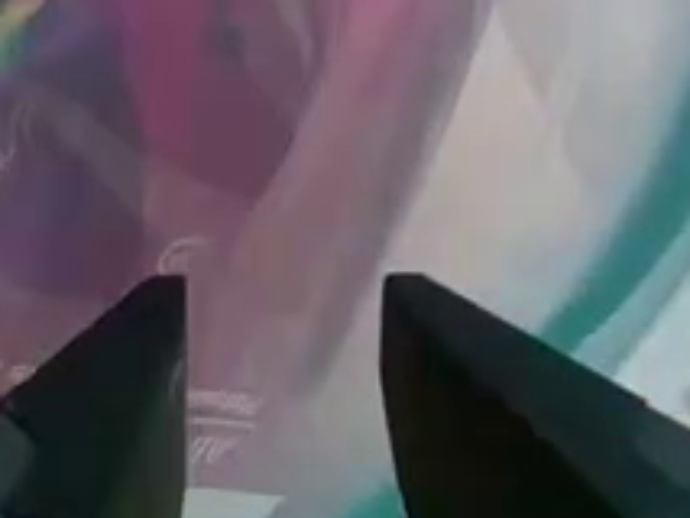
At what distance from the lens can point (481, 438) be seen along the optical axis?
0.273 feet

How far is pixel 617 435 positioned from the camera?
0.075 m

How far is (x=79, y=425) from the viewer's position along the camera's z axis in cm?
7.1

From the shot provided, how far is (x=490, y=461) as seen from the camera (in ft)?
0.268

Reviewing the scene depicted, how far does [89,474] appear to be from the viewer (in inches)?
2.54

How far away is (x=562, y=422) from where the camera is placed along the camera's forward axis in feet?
0.251

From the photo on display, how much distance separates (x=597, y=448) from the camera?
0.240 feet

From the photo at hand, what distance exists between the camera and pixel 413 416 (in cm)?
9.8
